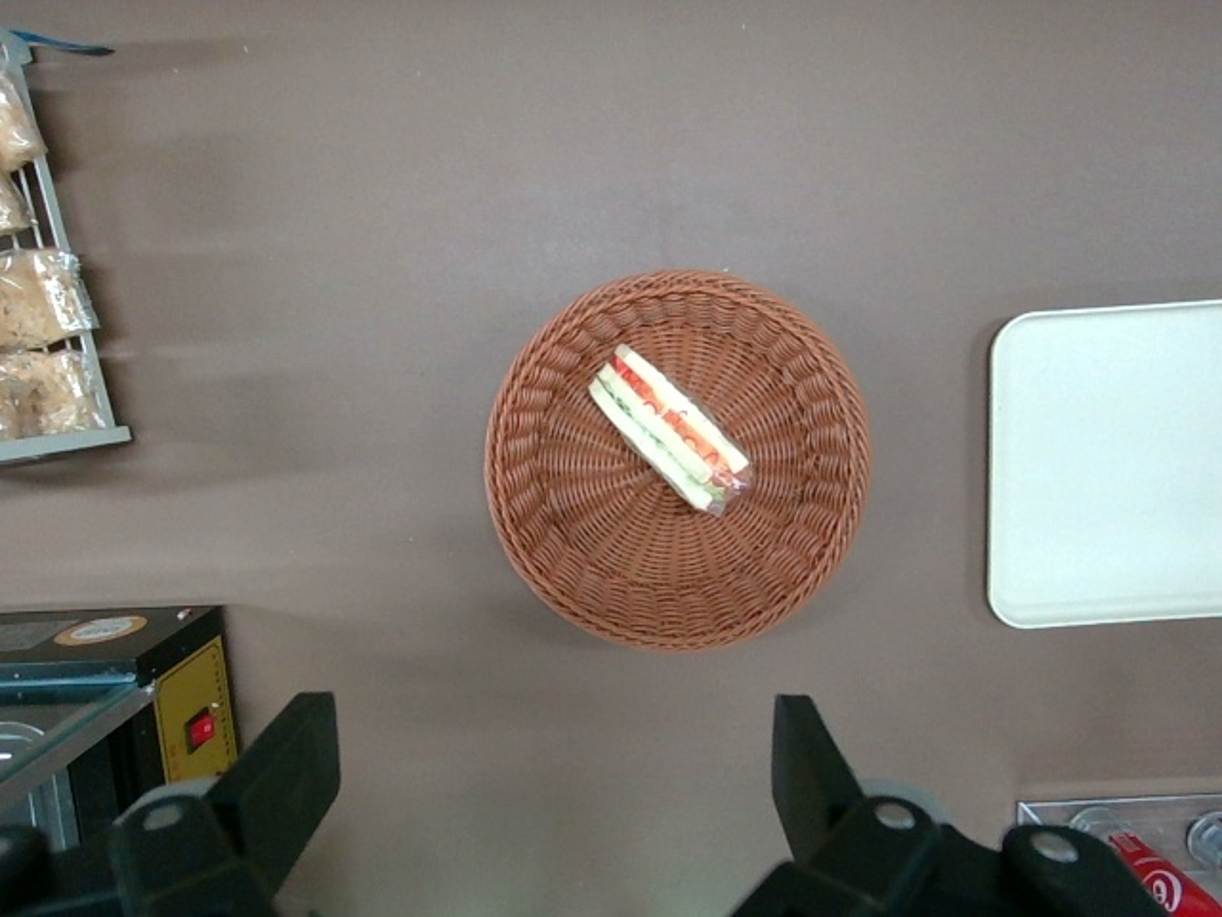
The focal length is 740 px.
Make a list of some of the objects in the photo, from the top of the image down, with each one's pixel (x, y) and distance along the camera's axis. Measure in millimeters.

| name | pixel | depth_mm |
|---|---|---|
| gray metal rack | [35, 182] | 579 |
| plastic-wrapped bread | [44, 300] | 559 |
| plastic-wrapped bread | [62, 386] | 572 |
| white rectangular tray | [1106, 480] | 614 |
| brown wicker basket | [579, 516] | 613 |

